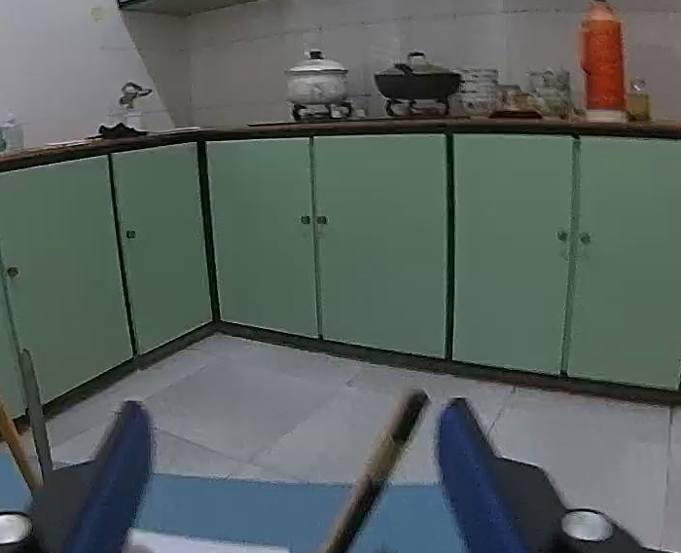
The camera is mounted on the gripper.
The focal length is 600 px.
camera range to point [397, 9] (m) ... 2.1
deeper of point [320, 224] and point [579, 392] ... point [320, 224]
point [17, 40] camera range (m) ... 1.8
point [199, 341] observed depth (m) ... 2.2
